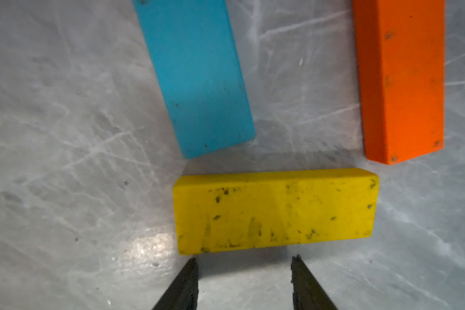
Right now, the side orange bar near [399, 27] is 4.7 in from the gripper tips.
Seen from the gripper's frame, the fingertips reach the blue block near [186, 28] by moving 0.8 in left, 3.8 in up and 0.5 in forward.
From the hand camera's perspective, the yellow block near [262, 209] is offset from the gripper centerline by 1.4 in up.
